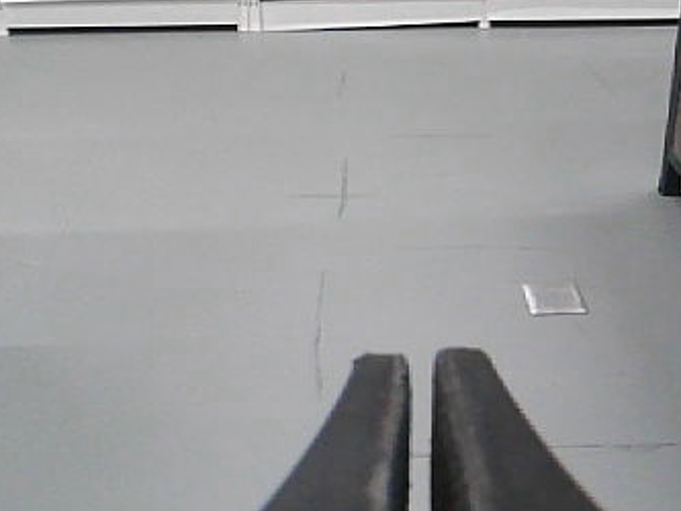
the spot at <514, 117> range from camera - 2.97 metres
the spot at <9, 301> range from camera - 2.10 metres
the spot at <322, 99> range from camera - 3.17 metres
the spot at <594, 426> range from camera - 1.65 metres
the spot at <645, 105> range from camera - 3.02 metres
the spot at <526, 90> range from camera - 3.19 metres
